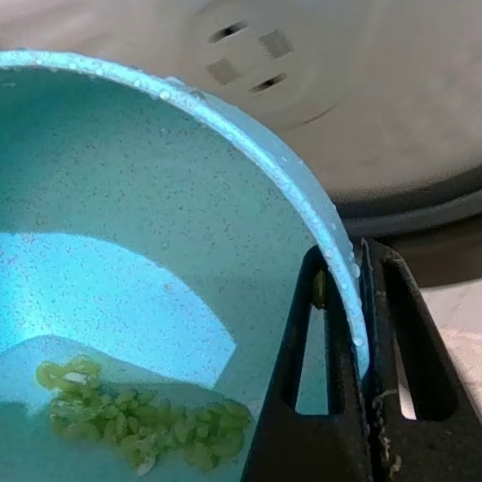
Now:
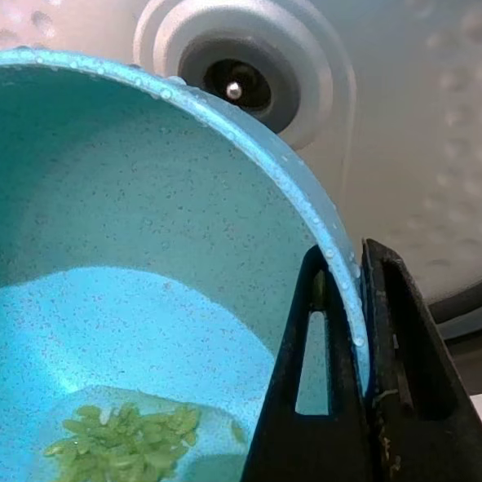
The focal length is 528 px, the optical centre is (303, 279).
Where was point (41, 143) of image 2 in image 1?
moved
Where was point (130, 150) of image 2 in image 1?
moved
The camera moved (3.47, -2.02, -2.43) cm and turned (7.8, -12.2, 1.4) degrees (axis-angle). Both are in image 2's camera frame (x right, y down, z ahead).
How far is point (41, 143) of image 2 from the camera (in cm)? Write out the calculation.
Same point in image 1: it moved, so can't triangulate
Estimated depth ≈ 13.7 cm
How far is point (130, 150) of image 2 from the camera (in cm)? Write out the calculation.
Same point in image 1: it moved, so can't triangulate
Estimated depth ≈ 14.2 cm
